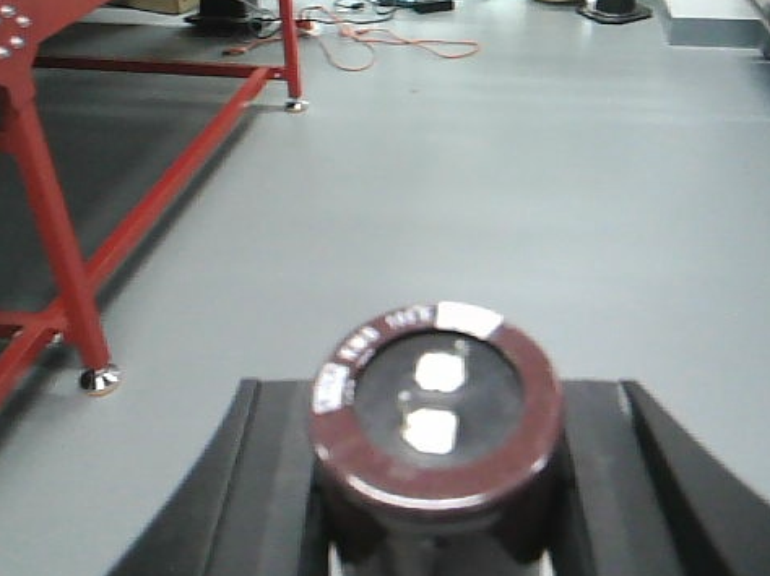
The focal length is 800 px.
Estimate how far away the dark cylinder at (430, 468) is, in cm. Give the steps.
Actual size ≈ 2.7 cm
Edges: (319, 468), (551, 468)
Size in pixels = 551 − 319 = 232 px
Depth = focal length × actual size ÷ size in pixels = 800 × 2.7 ÷ 232 = 9.3 cm
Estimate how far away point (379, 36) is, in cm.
332.8
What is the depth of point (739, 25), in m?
3.06
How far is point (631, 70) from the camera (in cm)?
293.8
